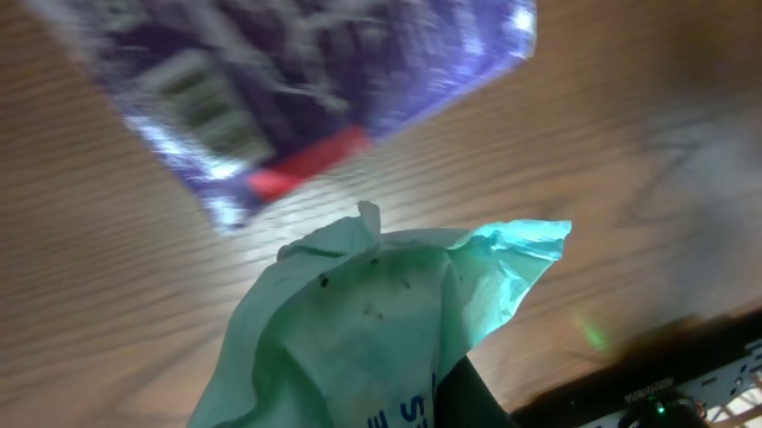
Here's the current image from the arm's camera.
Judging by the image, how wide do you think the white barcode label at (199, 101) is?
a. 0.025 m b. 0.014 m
a
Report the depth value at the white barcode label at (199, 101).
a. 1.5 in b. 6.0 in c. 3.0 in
b
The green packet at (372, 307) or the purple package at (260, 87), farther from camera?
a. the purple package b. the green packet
a
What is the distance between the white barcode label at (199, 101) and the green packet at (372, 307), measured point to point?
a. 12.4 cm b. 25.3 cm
a
